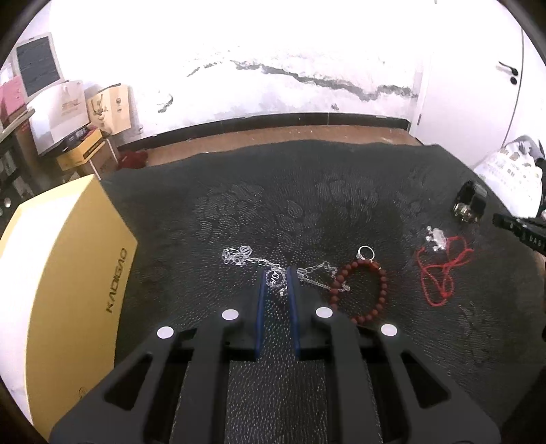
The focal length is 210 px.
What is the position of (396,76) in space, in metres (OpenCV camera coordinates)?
(0.983, -1.174, 1.167)

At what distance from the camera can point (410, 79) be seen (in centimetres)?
117.2

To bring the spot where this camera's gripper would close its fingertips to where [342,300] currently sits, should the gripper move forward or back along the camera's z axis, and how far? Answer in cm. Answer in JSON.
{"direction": "forward", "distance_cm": 4.5}

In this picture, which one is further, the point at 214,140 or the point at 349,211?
the point at 214,140

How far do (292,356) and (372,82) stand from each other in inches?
69.75

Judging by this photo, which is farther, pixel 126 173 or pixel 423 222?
pixel 126 173

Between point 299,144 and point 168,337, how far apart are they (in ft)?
1.180

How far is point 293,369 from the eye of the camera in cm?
13.6

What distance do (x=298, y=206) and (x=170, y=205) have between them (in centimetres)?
17.3

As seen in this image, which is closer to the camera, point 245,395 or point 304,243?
point 245,395

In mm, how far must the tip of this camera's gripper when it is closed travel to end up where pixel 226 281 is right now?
79

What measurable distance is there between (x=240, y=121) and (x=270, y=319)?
1455 mm

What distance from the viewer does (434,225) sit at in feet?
0.749

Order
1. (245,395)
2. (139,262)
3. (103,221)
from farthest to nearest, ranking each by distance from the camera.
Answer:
1. (139,262)
2. (103,221)
3. (245,395)

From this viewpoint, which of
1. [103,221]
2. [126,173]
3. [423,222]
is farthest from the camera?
[126,173]

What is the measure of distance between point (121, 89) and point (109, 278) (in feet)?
4.747

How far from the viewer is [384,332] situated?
6.3cm

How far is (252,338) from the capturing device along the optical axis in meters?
0.069

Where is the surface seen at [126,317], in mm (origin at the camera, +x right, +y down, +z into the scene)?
(-151, 98, 158)

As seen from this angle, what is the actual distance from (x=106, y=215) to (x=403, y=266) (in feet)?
1.028

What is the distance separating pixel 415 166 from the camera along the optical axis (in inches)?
12.84

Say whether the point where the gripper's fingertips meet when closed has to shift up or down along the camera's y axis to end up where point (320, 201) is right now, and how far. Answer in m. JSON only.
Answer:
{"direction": "up", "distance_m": 0.061}

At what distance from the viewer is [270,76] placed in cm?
115.3

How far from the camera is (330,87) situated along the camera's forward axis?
49.19 inches

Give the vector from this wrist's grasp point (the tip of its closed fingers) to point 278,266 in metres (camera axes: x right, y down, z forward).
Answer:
(0.004, 0.009, 0.070)

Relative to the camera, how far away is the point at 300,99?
1304 millimetres

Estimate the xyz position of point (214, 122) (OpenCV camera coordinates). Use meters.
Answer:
(-0.430, -0.707, 1.324)
